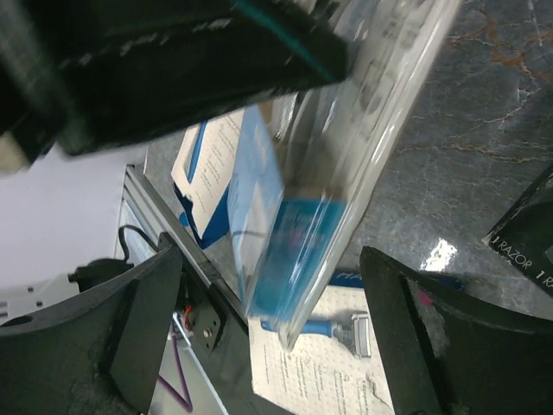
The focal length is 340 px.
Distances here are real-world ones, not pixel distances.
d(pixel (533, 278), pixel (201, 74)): 15 centimeters
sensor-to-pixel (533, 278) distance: 14 centimeters
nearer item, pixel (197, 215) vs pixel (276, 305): Pixel (276, 305)
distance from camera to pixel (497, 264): 19 centimeters
